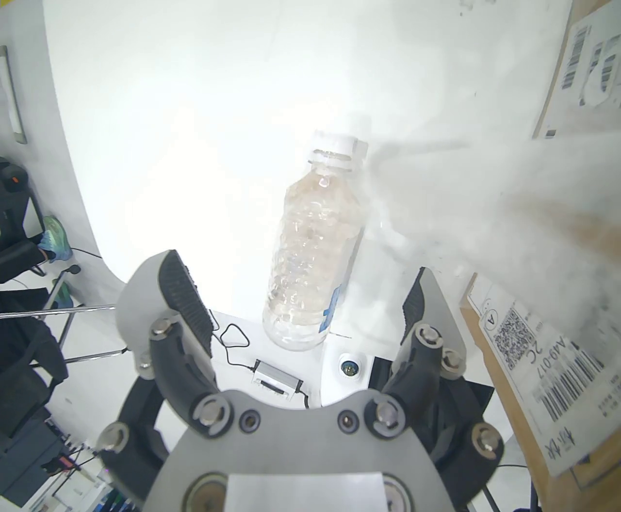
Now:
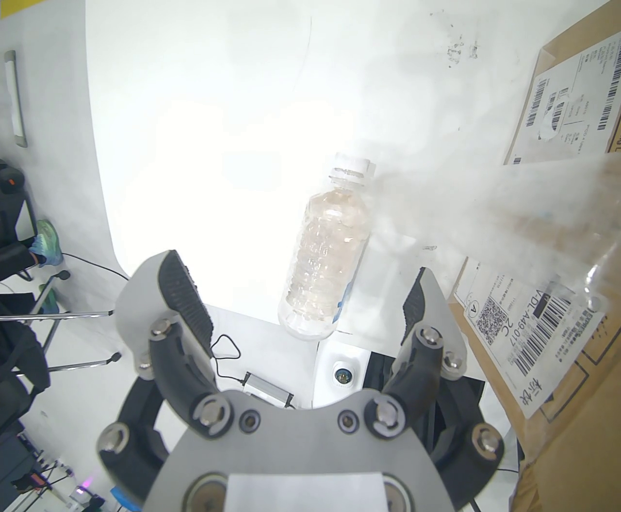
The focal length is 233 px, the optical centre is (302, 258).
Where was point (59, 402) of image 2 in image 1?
[82, 389]
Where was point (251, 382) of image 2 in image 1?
[261, 369]
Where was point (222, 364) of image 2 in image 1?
[232, 352]
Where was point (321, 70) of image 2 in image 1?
[299, 28]
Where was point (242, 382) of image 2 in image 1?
[252, 369]
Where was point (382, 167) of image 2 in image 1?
[374, 147]
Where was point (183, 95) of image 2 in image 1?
[145, 75]
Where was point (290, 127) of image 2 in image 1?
[266, 104]
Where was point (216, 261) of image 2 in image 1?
[200, 261]
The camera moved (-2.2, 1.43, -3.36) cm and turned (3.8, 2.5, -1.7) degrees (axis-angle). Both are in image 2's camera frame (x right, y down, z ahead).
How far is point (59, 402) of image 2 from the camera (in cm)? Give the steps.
In image 1: (82, 389)
Lens distortion: too large to triangulate
Depth by eye ≈ 203.0 cm
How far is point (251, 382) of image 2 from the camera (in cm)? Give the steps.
In image 1: (261, 369)
Lens distortion: small
Without the rotation = (261, 369) rotated by (-3.8, -2.5, 1.7) degrees = (245, 388)
Disparity in x = 245 - 251 = -6 px, too small to triangulate
Depth by eye ≈ 125.5 cm
